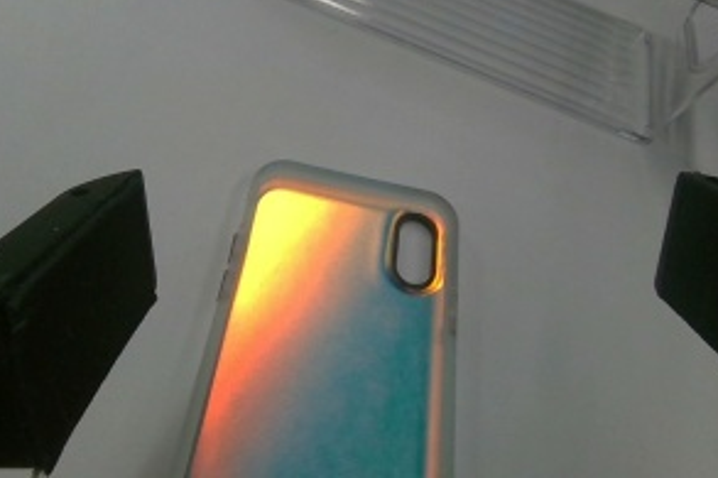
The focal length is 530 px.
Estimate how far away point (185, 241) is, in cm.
17.6
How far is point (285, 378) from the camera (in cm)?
15.8
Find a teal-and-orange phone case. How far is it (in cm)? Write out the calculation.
Pixel: (332, 341)
Edge pixels: (215, 319), (455, 324)
Size in pixels = √((455 − 215)² + (324 − 319)²) = 240 px
Actual size ≈ 7.8 cm
Depth = focal length × actual size ÷ size in pixels = 530 × 7.8 ÷ 240 = 17.2 cm
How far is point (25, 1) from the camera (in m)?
0.217
